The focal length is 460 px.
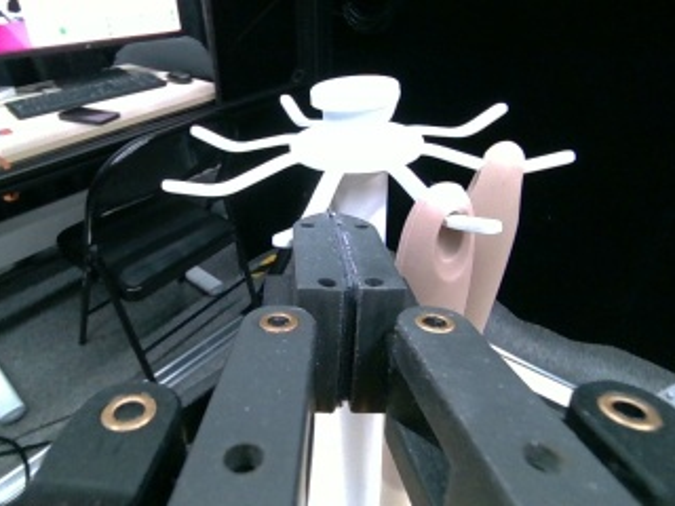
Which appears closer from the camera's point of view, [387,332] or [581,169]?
[387,332]

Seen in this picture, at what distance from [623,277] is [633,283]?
27 millimetres

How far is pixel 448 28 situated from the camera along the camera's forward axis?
1185mm

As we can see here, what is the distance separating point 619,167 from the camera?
112.4 centimetres

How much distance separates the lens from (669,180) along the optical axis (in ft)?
3.530

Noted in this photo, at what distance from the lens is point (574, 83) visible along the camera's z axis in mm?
1088

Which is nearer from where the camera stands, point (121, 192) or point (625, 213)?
point (121, 192)

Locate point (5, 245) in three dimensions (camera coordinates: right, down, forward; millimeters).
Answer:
(-1081, -24, 1395)

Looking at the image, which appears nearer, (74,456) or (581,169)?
(74,456)

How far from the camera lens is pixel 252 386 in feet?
0.197

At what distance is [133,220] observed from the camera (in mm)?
1311

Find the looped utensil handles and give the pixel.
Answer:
(469, 239)

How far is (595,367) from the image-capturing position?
4.372ft

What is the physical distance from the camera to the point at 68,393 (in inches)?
51.68

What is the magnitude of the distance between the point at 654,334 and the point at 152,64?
6.086 feet

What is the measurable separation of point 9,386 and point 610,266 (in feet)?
5.656

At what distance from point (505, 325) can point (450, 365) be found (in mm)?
1506

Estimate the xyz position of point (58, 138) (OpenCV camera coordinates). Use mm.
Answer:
(-650, -268, 1009)
